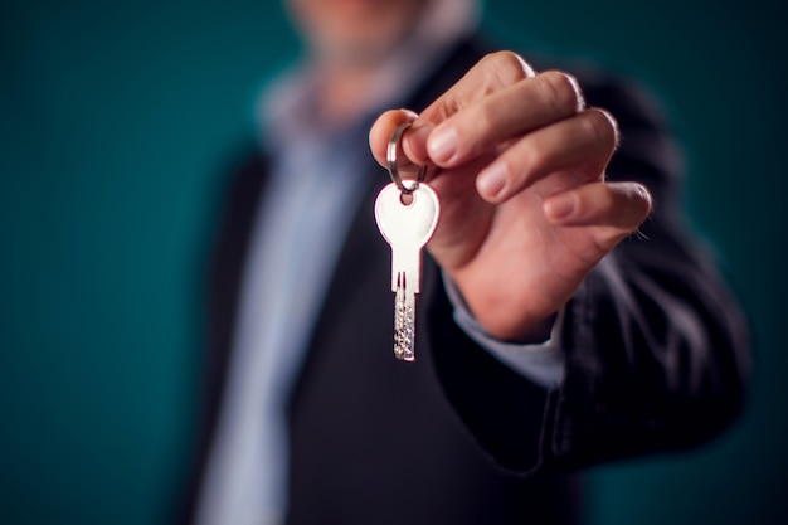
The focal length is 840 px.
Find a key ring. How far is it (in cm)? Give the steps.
Pixel: (393, 161)
Edge pixels: (394, 130), (409, 194)
Span in pixels = sqrt((409 - 394)**2 + (194 - 130)**2) = 66 px
True span ~ 2.1 cm
Distance from the camera = focal length * true span / span in pixels = 840 * 2.1 / 66 = 26.7 cm
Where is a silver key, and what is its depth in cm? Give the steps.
Pixel: (405, 252)
Edge pixels: (403, 359), (409, 190)
Span in pixels = sqrt((409 - 403)**2 + (359 - 190)**2) = 169 px
True span ~ 5.7 cm
Distance from the camera = focal length * true span / span in pixels = 840 * 5.7 / 169 = 28.3 cm
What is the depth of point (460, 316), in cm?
33.9
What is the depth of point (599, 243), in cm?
28.9
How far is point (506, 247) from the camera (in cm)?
31.4
